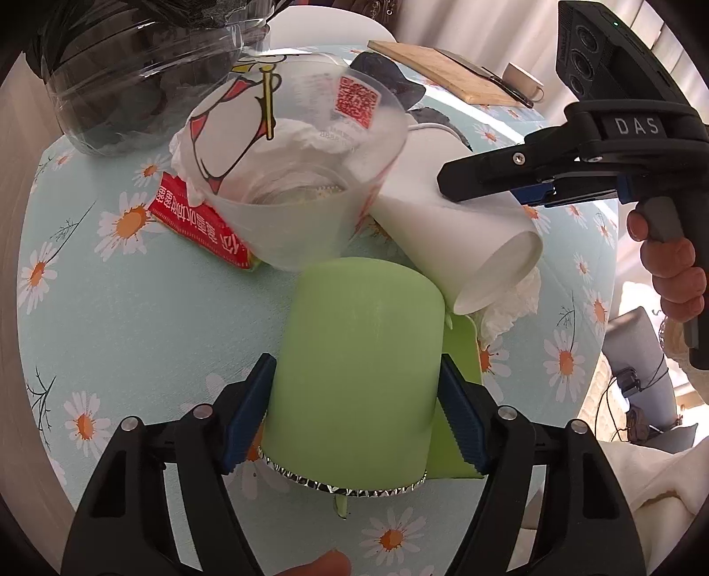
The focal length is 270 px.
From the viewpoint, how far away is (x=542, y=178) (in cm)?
8.7

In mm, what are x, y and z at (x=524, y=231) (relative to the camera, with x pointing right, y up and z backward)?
(76, 25, -103)

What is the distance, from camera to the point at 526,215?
110 mm

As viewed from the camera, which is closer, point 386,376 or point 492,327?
point 386,376

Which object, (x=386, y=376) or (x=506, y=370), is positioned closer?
(x=386, y=376)

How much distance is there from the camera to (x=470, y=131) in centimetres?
27.9

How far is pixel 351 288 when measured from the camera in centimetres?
9.4

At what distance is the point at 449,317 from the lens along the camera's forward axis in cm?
12.5

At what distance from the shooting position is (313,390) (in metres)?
0.08

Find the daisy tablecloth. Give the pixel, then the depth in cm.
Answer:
(132, 319), 11.3 cm

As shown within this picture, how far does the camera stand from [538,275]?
0.513 ft

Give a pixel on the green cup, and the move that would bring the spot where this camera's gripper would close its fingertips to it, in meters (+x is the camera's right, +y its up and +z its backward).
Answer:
(359, 372), offset (0.002, 0.009, 0.048)

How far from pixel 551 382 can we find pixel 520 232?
0.13m

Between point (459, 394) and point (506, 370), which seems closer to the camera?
point (459, 394)

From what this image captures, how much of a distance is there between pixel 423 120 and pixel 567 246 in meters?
0.21

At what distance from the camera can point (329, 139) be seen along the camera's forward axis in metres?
0.13

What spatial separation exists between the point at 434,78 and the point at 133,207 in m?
0.46

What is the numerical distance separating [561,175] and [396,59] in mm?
464

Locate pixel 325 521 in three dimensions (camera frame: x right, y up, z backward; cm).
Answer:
(-1.4, -11.2, -9.4)
